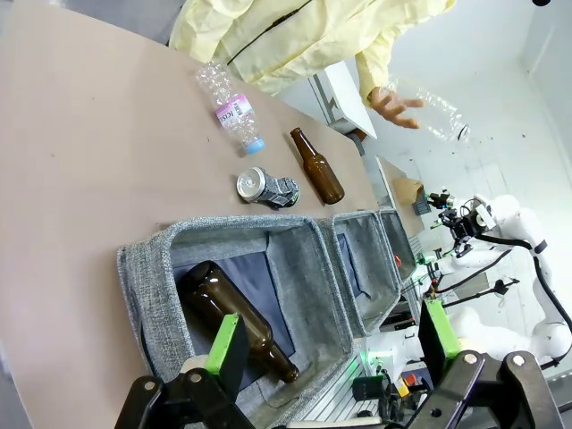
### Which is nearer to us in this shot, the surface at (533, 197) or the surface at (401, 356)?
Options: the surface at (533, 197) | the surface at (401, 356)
the surface at (401, 356)

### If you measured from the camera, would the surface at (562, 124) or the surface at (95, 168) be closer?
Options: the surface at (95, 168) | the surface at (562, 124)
the surface at (95, 168)

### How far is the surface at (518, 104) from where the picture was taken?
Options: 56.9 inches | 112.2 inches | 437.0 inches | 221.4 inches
112.2 inches

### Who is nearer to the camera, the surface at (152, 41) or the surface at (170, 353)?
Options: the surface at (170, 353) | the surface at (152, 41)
the surface at (170, 353)

